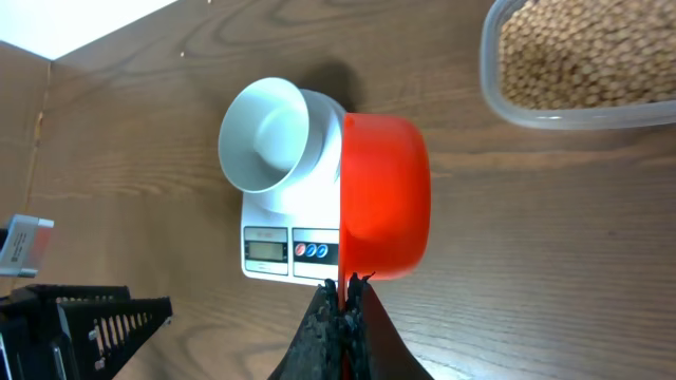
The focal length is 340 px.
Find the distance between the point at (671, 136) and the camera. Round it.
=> 10 in.
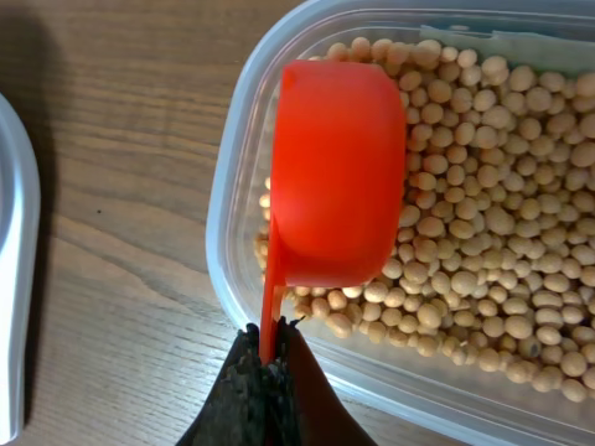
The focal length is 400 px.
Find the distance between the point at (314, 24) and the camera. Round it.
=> 5 in.
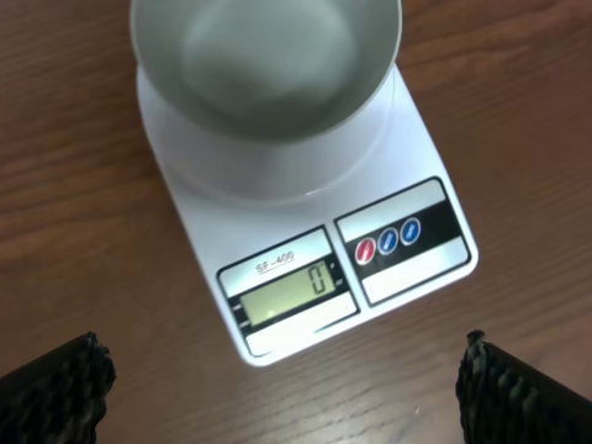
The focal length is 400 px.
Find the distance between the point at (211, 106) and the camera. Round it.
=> 8 in.
